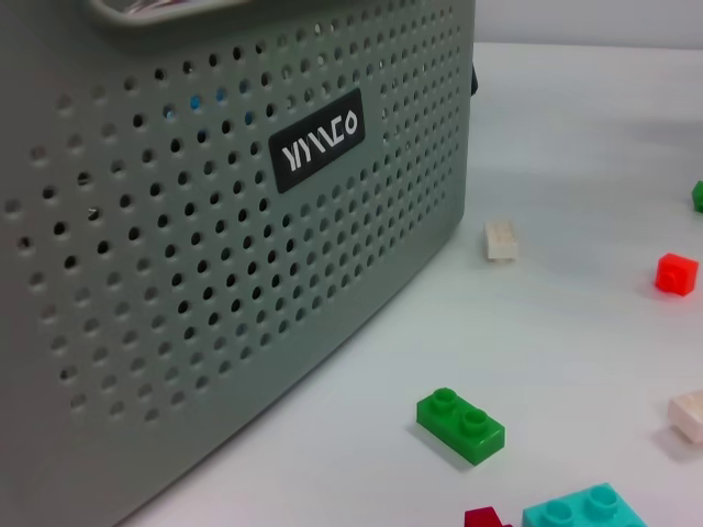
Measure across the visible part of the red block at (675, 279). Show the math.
True span ~ 1.8 cm
Opposite edges: (672, 292), (681, 257)
Span in pixels = sqrt((681 - 672)**2 + (292 - 257)**2) = 36 px
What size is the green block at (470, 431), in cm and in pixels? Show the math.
True span ~ 3.2 cm
Opposite edges: (427, 398), (495, 451)
Span in pixels = sqrt((495 - 427)**2 + (451 - 398)**2) = 86 px
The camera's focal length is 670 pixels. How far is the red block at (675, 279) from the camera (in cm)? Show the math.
Distance from the camera = focal length * true span / span in pixels = 670 * 1.8 / 36 = 33.5 cm
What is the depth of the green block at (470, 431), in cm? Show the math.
Distance from the camera = focal length * true span / span in pixels = 670 * 3.2 / 86 = 24.9 cm
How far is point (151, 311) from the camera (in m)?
0.21
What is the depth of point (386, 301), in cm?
33.2
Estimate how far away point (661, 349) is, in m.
0.30
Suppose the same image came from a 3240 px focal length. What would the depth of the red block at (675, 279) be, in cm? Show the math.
Distance from the camera = focal length * true span / span in pixels = 3240 * 1.8 / 36 = 162.0 cm
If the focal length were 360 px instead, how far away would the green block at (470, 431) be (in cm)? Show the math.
Distance from the camera = focal length * true span / span in pixels = 360 * 3.2 / 86 = 13.4 cm
